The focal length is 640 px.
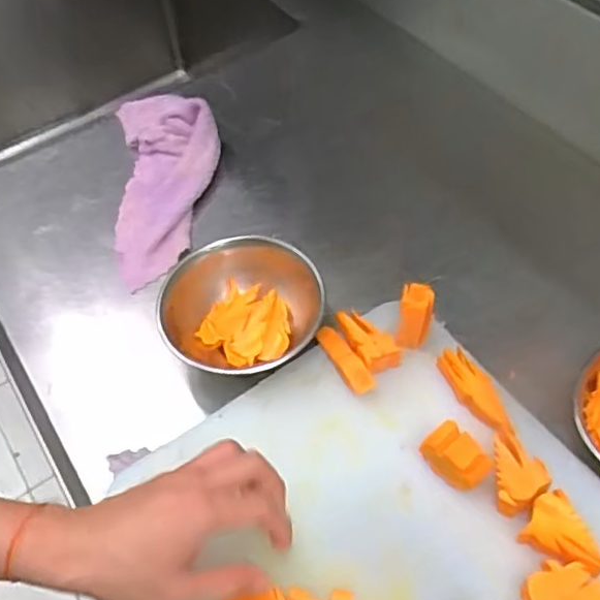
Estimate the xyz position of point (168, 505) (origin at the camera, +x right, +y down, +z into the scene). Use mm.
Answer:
(-82, 128, 397)

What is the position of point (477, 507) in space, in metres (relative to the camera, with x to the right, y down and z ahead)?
(0.143, 0.167, 0.516)

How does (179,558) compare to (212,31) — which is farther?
(212,31)

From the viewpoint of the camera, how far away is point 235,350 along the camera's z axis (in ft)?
2.037

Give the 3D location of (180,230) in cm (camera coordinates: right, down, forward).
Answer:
(-13.7, -7.9, 72.9)

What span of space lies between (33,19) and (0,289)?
73.5 centimetres

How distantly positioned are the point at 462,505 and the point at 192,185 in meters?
0.452

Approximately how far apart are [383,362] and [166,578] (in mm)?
266

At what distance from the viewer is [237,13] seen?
118.5 cm

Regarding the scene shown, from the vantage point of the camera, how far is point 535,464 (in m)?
0.498

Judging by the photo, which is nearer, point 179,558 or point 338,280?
point 179,558

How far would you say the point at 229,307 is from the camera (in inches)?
25.17

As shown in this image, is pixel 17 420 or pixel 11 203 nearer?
pixel 11 203

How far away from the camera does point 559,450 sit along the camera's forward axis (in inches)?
20.45

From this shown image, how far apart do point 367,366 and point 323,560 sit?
16.6 centimetres

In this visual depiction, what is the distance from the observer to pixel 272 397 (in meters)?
0.582

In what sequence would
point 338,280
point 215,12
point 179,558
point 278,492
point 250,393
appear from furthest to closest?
1. point 215,12
2. point 338,280
3. point 250,393
4. point 278,492
5. point 179,558

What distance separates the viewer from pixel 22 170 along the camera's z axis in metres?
0.825

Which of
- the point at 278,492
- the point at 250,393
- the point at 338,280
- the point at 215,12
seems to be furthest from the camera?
the point at 215,12

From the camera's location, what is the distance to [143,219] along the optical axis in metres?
0.743

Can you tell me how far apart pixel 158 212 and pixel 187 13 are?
24.67 inches

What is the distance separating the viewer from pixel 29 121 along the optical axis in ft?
4.409

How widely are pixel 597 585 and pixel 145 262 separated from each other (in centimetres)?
52.4
